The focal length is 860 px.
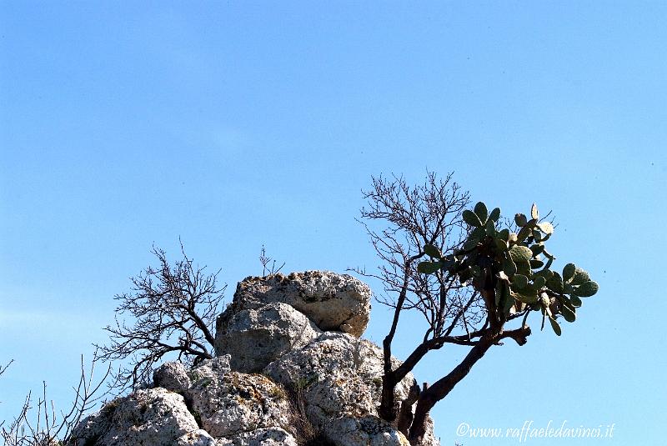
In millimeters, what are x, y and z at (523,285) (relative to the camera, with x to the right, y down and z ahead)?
(2957, 975, 13375)

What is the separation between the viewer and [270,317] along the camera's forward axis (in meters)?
15.5

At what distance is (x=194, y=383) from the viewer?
14047 mm

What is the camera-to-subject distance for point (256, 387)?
14031 mm

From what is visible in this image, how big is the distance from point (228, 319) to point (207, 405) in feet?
8.77

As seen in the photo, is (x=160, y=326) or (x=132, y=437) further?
(x=160, y=326)

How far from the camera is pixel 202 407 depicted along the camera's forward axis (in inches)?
535

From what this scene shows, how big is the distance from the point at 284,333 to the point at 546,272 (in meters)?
4.71

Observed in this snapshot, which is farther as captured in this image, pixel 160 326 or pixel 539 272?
pixel 160 326

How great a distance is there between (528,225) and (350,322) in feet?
13.7

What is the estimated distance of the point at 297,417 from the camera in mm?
13844

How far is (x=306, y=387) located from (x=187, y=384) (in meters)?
2.00

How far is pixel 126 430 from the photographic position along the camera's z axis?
13227 mm

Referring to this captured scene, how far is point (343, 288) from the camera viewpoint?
1638 centimetres

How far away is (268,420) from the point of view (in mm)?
13547

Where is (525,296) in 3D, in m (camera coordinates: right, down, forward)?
(3.09, 1.18, 13.77)

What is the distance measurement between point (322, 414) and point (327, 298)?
9.09 feet

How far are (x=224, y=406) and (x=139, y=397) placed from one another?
1334 millimetres

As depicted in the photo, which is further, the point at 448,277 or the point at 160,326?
the point at 160,326

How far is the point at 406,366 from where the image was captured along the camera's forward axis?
14.3 metres

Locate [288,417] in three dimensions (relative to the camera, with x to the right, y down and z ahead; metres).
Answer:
(-0.73, 3.12, 13.77)
